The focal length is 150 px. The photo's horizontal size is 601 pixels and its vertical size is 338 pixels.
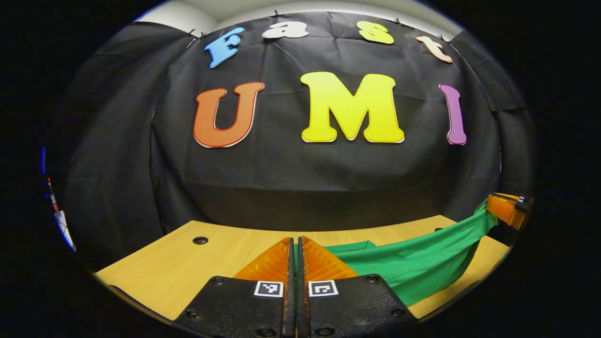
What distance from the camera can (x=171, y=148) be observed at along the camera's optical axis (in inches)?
17.72

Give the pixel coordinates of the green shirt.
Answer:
(413, 265)

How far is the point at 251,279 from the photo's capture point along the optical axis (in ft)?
0.210

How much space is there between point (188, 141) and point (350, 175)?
60.9 cm

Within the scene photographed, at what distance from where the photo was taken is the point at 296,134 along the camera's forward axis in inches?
17.56

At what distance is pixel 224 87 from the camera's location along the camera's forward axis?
451 millimetres

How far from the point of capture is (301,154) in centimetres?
44.7

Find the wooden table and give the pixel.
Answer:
(188,272)

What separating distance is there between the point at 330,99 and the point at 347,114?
77mm

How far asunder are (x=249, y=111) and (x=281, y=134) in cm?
15.0

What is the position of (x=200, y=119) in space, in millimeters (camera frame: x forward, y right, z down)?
(458, -379, -224)

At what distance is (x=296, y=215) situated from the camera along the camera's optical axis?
1.537 ft

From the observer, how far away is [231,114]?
0.457 metres

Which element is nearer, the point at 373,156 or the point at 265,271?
the point at 265,271

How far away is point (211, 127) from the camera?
459 mm

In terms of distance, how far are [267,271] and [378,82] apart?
62.5 cm

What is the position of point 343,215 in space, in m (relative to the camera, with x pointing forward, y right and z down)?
(0.460, 0.147, 0.168)

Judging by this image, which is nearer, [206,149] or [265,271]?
[265,271]

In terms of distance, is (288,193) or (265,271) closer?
(265,271)
